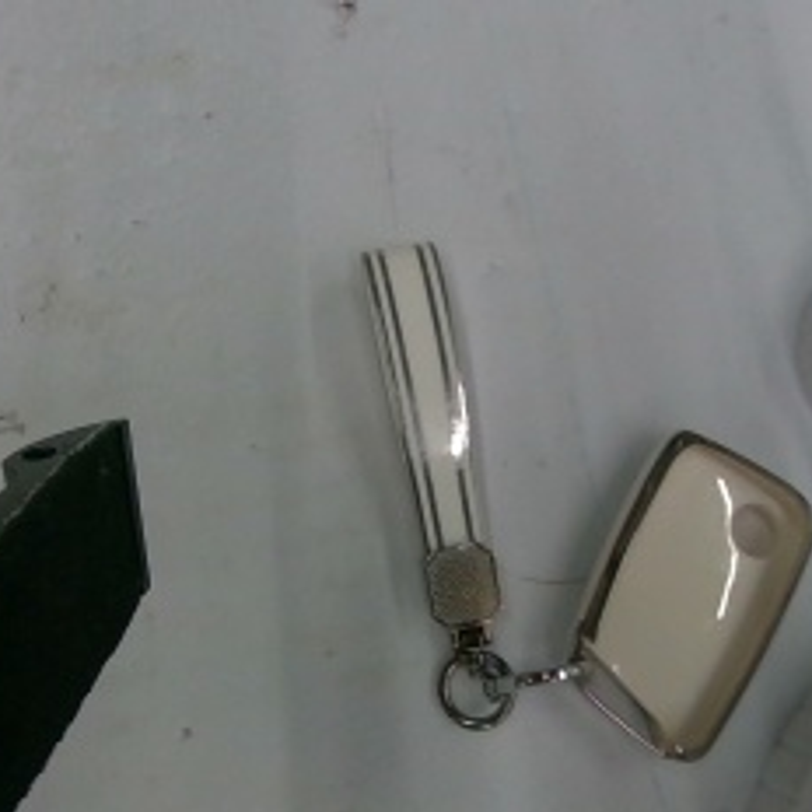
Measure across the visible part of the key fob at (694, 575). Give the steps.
Real size ≈ 6.6 cm
Endpoints: (611, 719), (759, 465)
Size in pixels = √((759 - 611)² + (719 - 465)²) = 294 px
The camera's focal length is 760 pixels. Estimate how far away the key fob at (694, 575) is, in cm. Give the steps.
Depth = focal length × real size / size in pixels = 760 × 6.6 / 294 = 17.1 cm
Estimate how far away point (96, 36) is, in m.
0.205
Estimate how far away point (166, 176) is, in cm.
19.6
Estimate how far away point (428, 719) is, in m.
0.167
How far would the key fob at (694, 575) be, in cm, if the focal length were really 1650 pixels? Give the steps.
Depth = focal length × real size / size in pixels = 1650 × 6.6 / 294 = 37.0 cm
